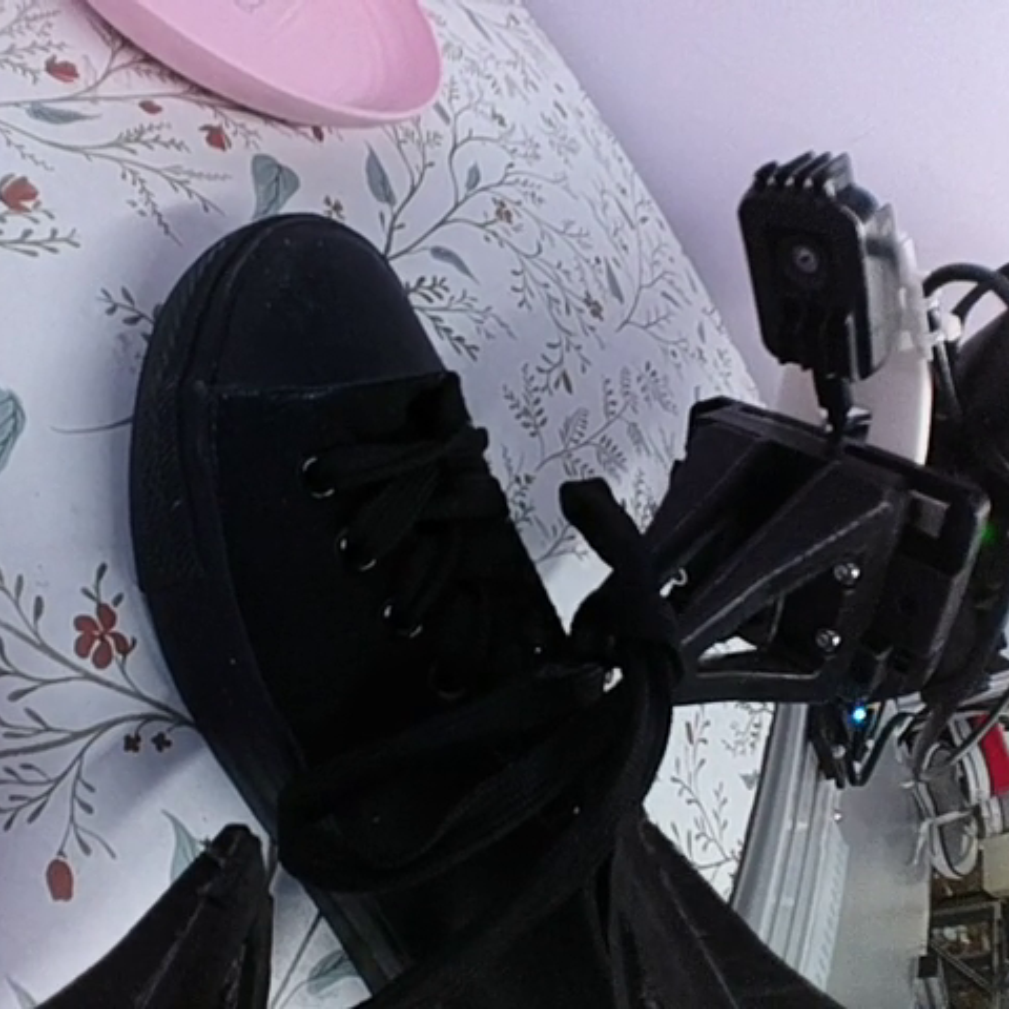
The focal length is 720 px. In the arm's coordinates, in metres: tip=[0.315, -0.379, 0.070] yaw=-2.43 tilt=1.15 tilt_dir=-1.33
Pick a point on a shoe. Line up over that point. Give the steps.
Shoe: pixel (446, 755)
Going straight down, the gripper lands at: (303, 853)
Offset right in the picture ≈ 0.024 m
Offset up in the picture ≈ 0.020 m
Picture right, in the arm's axes = (cos(yaw), sin(yaw)) = (cos(-2.43), sin(-2.43)) = (-0.757, -0.653)
Picture up, in the arm's axes = (-sin(yaw), cos(yaw)) = (0.653, -0.757)
Move = offset right × picture right + offset up × picture up = 0.024 × (-0.757, -0.653) + 0.020 × (0.653, -0.757) = (-0.005, -0.031) m
Target = tip + move = (0.315, -0.379) + (-0.005, -0.031) = (0.310, -0.410) m
Distance to move = √((-0.005)² + (-0.031)²) = 0.031 m
Lined up before moving (within 0.02 m)? 0.031 ≥ 0.02, so no
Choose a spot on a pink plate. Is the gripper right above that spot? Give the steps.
Pink plate: pixel (301, 62)
Going straight down, the gripper lands at: (303, 853)
Offset right in the picture ≈ -0.020 m
Offset up in the picture ≈ 0.267 m
Picture right, in the arm's axes = (cos(yaw), sin(yaw)) = (cos(-2.43), sin(-2.43)) = (-0.757, -0.653)
Picture up, in the arm's axes = (-sin(yaw), cos(yaw)) = (0.653, -0.757)
Move = offset right × picture right + offset up × picture up = -0.020 × (-0.757, -0.653) + 0.267 × (0.653, -0.757) = (0.189, -0.189) m
Target = tip + move = (0.315, -0.379) + (0.189, -0.189) = (0.504, -0.568) m
Distance to move = √(0.189² + (-0.189)²) = 0.267 m
Lined up (within 0.02 m)? 0.267 ≥ 0.02, so no
